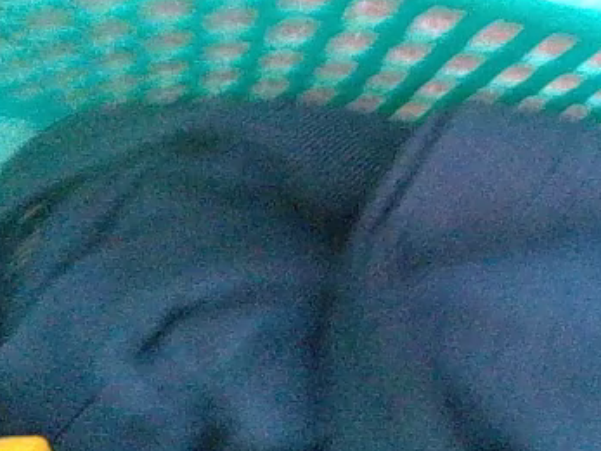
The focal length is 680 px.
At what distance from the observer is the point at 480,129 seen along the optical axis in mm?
127

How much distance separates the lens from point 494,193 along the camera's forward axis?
0.127 m

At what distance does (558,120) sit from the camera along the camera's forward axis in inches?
5.10

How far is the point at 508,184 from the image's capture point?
0.418ft

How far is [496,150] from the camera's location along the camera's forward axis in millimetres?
127

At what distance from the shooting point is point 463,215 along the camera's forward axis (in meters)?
0.126

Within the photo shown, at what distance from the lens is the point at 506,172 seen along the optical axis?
0.127m

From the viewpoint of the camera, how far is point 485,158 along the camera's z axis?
12.7 centimetres
